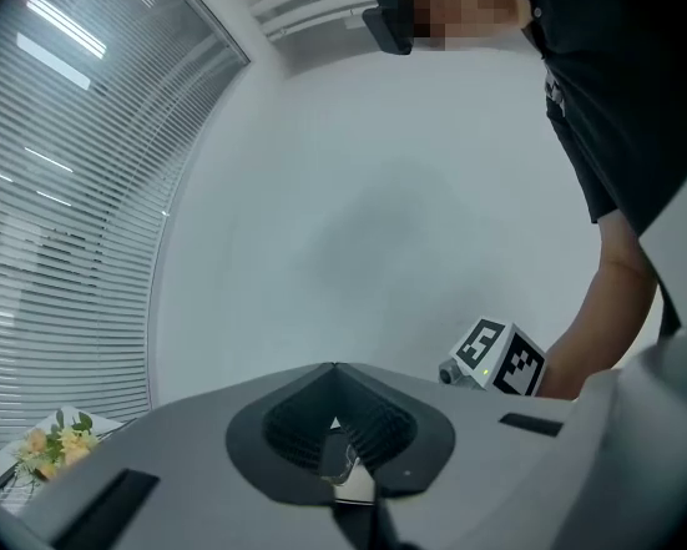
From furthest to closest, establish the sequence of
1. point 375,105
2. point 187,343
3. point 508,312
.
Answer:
1. point 375,105
2. point 187,343
3. point 508,312

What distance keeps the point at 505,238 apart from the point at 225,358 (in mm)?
1029

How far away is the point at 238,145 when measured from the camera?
70.1 centimetres

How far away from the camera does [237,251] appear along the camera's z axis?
2.164 feet

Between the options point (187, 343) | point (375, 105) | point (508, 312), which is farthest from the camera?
point (375, 105)

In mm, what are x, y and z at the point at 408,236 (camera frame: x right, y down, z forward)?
(191, -113, 531)

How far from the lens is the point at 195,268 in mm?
575

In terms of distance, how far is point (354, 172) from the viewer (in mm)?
617

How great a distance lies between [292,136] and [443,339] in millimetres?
948

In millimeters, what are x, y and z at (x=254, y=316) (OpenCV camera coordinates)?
(-318, 150, 632)

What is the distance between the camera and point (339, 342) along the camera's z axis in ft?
1.785

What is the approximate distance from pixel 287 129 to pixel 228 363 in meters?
1.028

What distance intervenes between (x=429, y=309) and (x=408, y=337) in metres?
0.095

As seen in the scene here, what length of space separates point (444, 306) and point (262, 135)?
1.022 meters

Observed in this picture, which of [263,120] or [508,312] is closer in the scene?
[508,312]

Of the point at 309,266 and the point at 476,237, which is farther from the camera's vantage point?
the point at 309,266

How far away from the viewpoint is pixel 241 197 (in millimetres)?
689

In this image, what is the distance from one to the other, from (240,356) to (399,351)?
561 mm

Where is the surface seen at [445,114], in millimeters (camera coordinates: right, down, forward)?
(407, -632, 550)

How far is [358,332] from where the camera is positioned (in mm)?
533

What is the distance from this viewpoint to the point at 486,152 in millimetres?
486

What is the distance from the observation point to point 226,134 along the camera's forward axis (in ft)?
2.045
